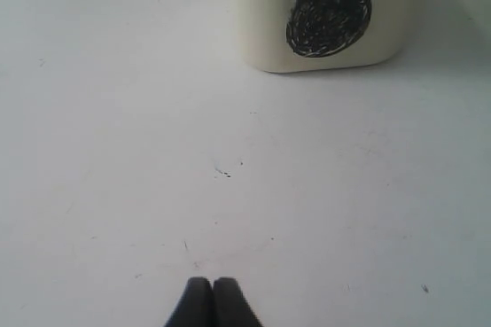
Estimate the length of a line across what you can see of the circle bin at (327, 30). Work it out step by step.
True span ≈ 14.8 cm
Edge pixels: (238, 36), (406, 36)
Span in the image = 406 - 238 = 168 px
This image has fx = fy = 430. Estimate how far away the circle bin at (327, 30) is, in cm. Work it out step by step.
Depth = focal length · true span / span in the image = 430 · 14.8 / 168 = 37.9 cm
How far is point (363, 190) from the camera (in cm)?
30.3
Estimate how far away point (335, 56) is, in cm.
38.8
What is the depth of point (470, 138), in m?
0.333
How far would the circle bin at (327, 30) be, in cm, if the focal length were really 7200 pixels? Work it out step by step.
Depth = focal length · true span / span in the image = 7200 · 14.8 / 168 = 634.3 cm
